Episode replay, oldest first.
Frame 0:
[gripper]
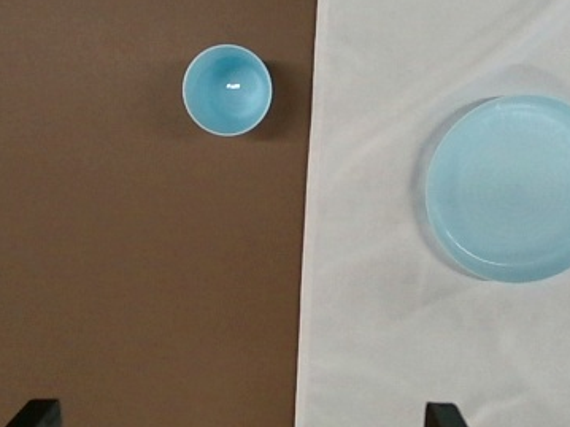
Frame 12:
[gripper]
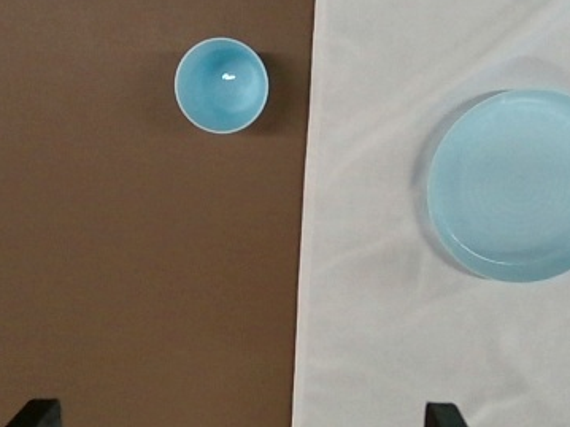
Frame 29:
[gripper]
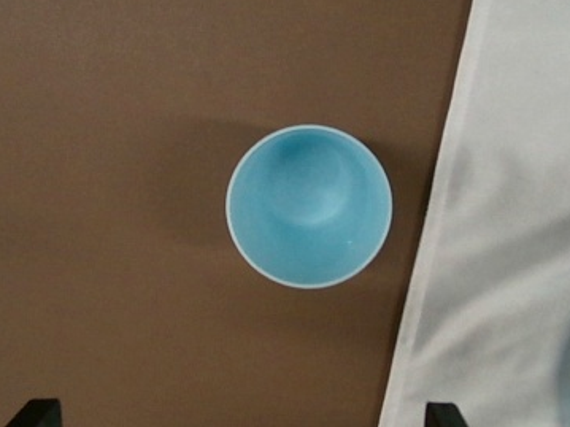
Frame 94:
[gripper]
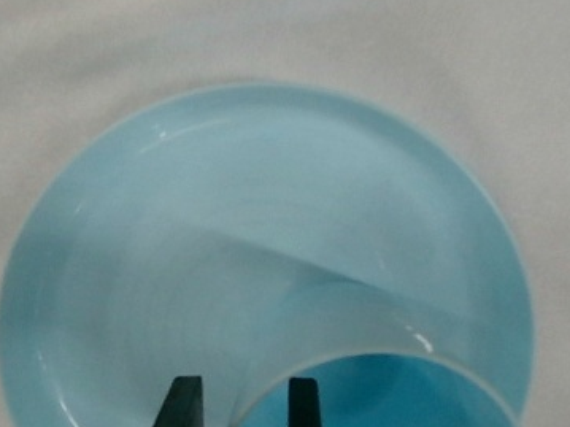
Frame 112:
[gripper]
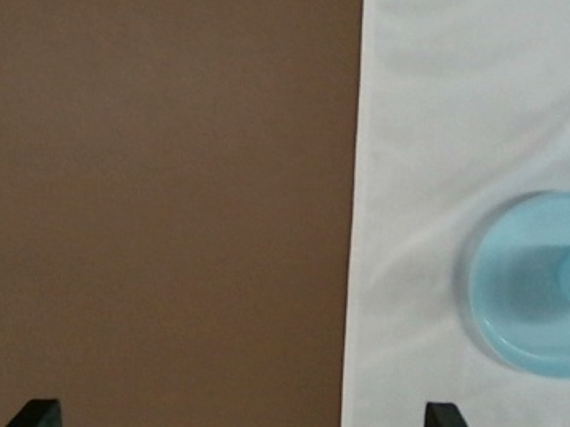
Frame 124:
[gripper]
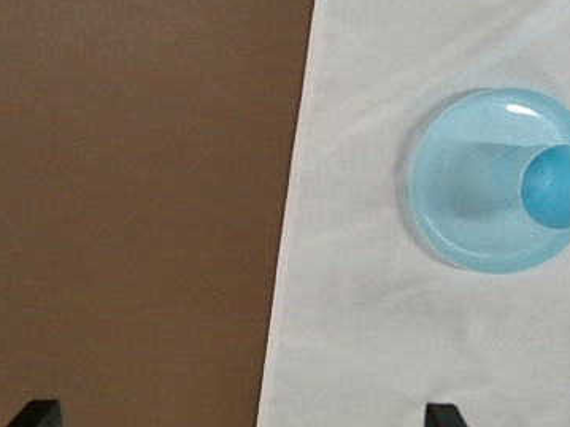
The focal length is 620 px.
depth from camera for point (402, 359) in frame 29 Approximately 0.388 meters.
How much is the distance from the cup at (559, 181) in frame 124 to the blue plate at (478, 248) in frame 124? roughly 0.114 meters
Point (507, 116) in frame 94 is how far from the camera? Around 0.211 meters.
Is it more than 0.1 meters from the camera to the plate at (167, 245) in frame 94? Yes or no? yes
